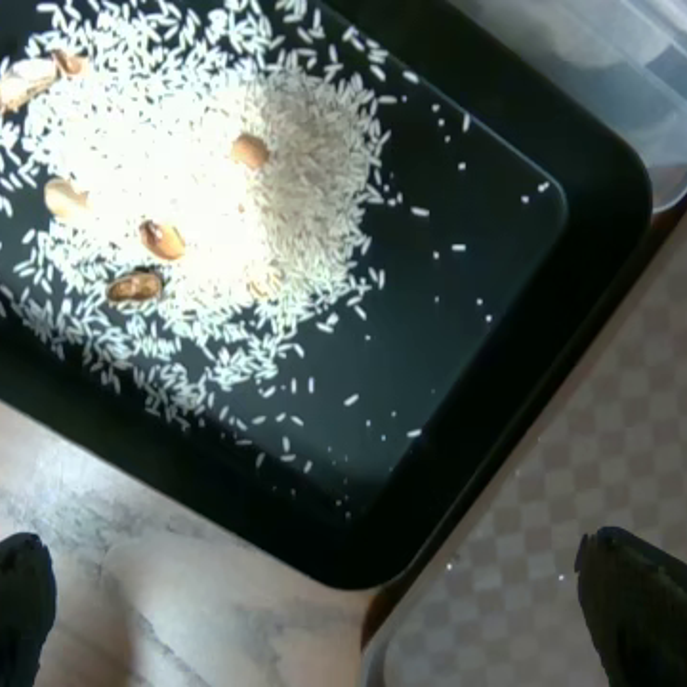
the black tray located at 542,266 forward separation from the jaw tips along the gripper's pointing direction: 16.7 cm
the black tray located at 542,266 left-right offset from the fingertips: 9.4 cm right
